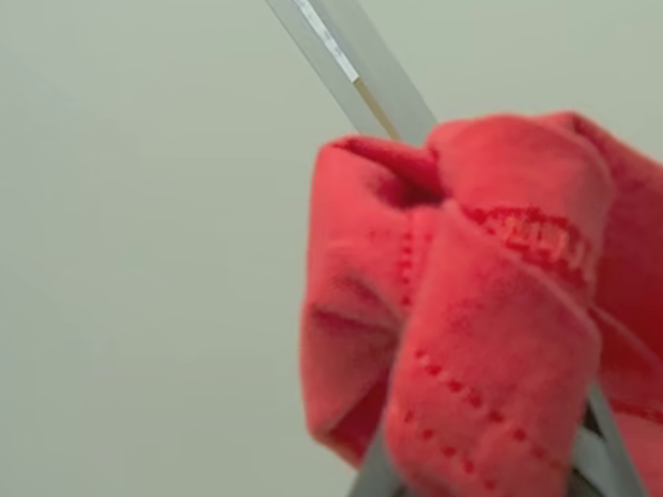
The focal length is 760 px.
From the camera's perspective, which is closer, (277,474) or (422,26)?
(277,474)

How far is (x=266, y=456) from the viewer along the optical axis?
58.2 cm

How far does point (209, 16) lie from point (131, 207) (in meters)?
0.192

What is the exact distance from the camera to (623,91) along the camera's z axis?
904 millimetres

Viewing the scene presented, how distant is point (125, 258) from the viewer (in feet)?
1.899

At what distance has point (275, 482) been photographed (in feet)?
1.901

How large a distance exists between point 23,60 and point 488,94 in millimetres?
440

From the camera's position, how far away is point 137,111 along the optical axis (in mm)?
617

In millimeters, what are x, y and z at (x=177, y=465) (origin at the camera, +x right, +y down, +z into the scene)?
(-107, 155, 551)

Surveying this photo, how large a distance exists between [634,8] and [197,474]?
811 millimetres

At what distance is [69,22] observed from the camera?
2.002 ft

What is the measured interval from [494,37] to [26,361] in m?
0.571

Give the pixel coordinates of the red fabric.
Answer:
(505,342)

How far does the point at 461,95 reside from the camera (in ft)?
2.542

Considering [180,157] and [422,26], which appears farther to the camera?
[422,26]

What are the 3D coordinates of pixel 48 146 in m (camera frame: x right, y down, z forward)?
(-0.197, -0.072, 0.576)

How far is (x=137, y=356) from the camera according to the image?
56.2 centimetres
